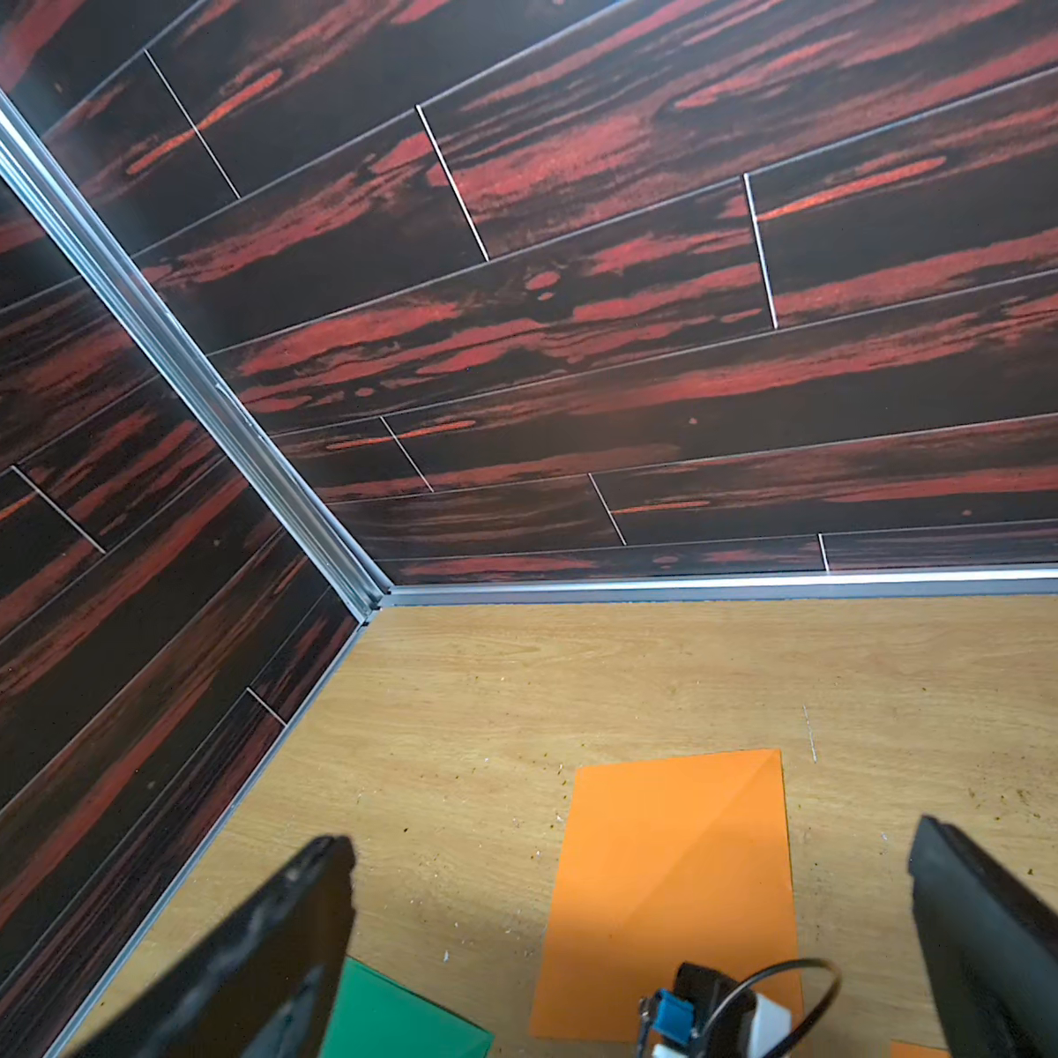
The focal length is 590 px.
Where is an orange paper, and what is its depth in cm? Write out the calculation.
Position in the image: (675, 846)
Edge pixels: (550, 909), (791, 886)
Span in pixels = √((791 − 550)² + (909 − 886)²) = 242 px
Real span ≈ 18.9 cm
Depth = focal length × real span / span in pixels = 590 × 18.9 / 242 = 46.1 cm
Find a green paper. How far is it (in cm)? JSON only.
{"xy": [388, 1023], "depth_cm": 45.4}
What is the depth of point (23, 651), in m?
0.594
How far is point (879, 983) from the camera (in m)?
0.367
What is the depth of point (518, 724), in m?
0.624
